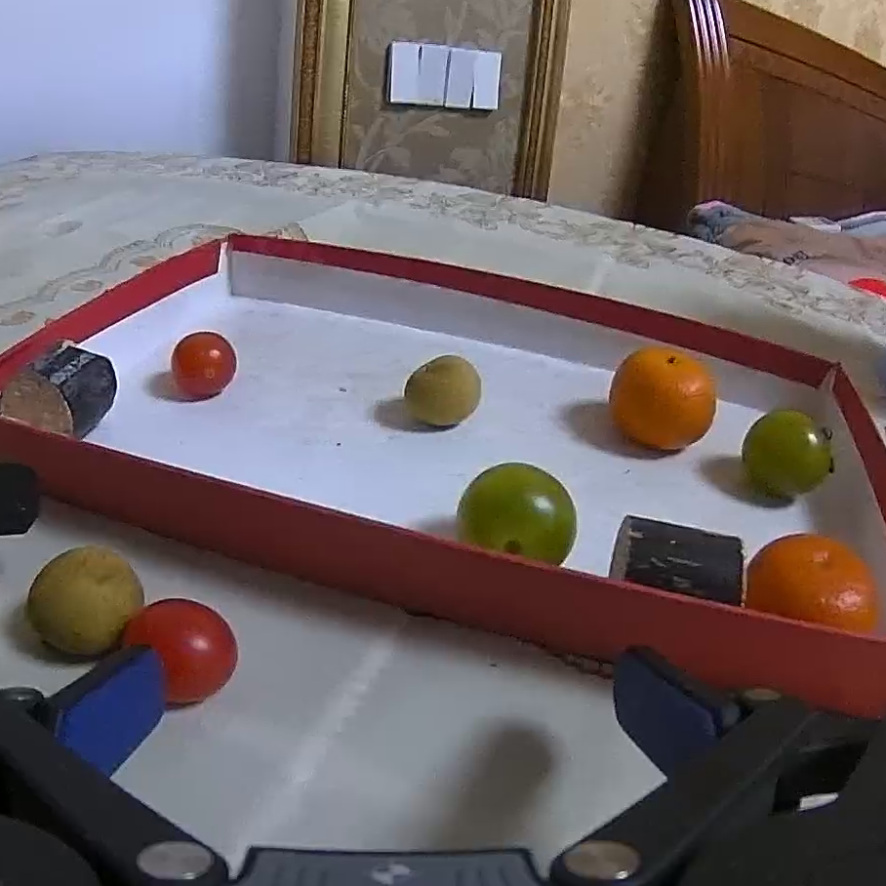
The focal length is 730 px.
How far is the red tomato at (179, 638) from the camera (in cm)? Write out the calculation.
Physical size ~ 2.5 cm
Edge pixels: (153, 603), (218, 691)
Size in the image = sqrt((218 - 153)**2 + (691 - 603)**2) = 109 px
Distance = focal length * physical size / size in the image = 730 * 2.5 / 109 = 16.7 cm
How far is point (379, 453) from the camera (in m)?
0.262
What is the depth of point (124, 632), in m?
0.163
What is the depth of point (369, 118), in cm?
93.1
